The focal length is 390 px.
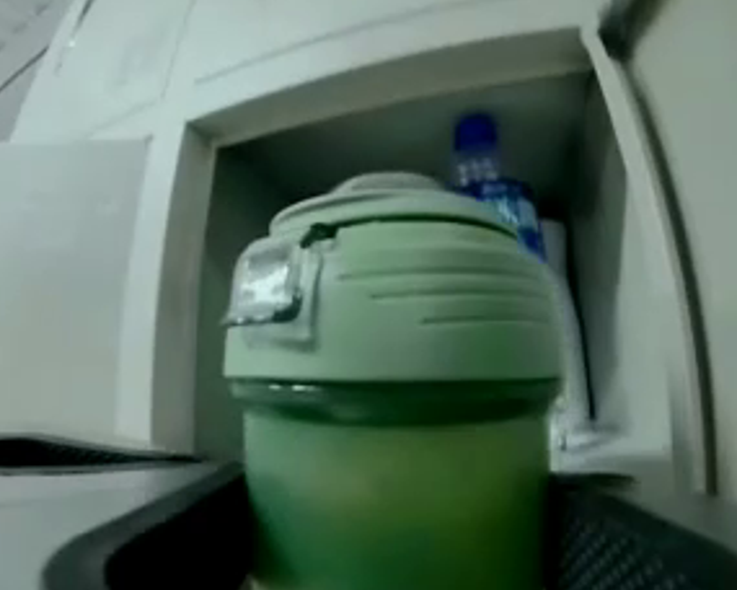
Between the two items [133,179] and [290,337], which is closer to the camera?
[290,337]

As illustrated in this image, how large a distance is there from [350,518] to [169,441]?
0.585ft

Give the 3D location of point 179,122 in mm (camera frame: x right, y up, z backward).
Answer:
(-127, 113, -234)

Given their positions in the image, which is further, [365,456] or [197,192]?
[197,192]

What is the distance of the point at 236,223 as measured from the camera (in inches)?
12.37

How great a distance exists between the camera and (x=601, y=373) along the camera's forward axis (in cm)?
30.4

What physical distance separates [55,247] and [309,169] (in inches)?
8.39

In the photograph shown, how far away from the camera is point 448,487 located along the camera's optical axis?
64 millimetres

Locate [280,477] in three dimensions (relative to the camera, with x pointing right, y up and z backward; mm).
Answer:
(-17, -35, -71)

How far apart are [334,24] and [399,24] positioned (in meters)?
0.043

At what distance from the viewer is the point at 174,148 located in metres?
0.230

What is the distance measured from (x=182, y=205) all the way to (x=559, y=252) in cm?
33.4

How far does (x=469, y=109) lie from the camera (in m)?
0.262

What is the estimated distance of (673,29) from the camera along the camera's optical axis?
112mm

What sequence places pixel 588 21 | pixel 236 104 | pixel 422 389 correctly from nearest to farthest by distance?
pixel 422 389 < pixel 588 21 < pixel 236 104

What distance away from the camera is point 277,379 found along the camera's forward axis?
0.226 feet

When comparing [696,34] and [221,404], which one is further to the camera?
[221,404]

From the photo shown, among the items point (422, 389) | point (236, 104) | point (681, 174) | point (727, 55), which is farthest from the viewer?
point (236, 104)

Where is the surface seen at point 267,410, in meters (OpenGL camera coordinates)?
(-0.019, -0.022, -0.073)

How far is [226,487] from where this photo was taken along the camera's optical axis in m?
0.076

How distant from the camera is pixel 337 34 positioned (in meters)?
0.204

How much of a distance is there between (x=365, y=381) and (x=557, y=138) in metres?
0.309

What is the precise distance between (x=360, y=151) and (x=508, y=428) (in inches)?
11.43
